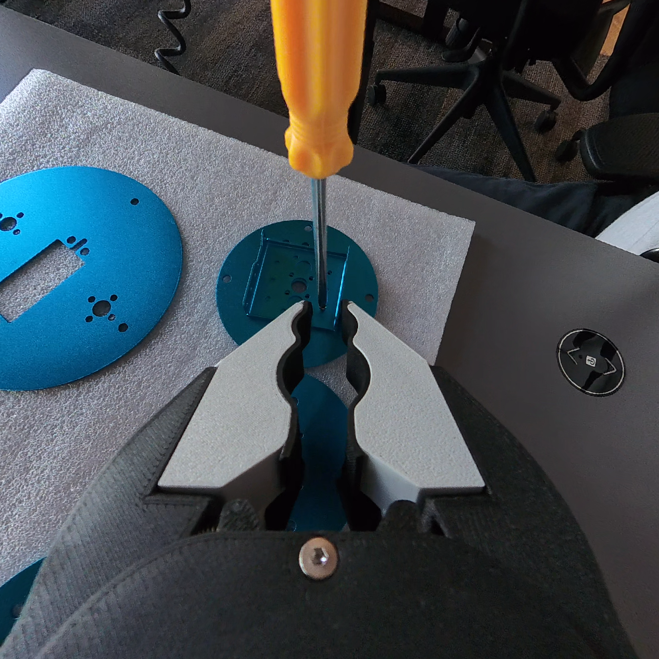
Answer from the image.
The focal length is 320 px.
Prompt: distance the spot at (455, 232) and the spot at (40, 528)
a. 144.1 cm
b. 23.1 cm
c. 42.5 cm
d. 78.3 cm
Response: b

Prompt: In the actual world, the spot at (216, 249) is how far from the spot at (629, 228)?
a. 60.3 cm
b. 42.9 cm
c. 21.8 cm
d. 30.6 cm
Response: d

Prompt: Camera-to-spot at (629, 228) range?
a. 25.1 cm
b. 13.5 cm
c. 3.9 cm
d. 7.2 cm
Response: a

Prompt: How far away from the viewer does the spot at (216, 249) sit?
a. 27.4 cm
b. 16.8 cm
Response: b

